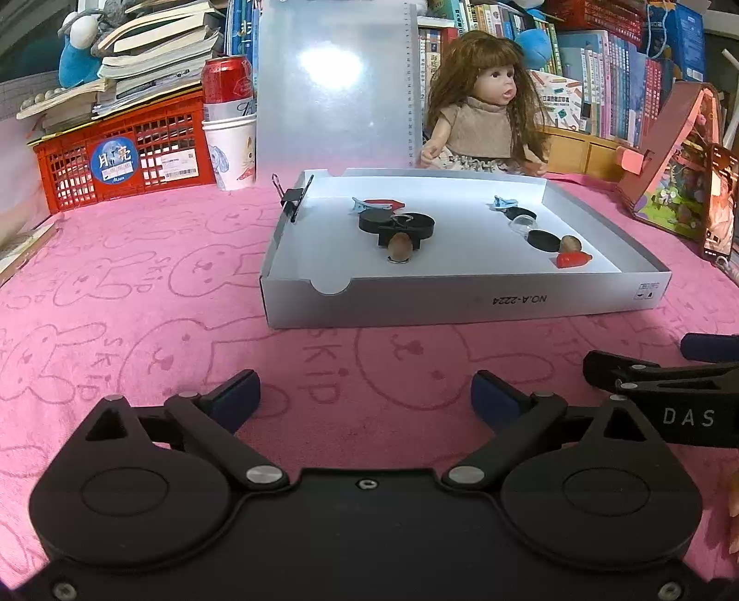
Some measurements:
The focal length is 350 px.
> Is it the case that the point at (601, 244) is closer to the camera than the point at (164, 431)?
no
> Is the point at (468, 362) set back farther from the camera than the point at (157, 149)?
no
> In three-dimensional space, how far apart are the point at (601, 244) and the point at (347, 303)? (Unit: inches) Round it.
Straight line: 11 inches.
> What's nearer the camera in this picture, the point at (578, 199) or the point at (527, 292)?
The point at (527, 292) is nearer.
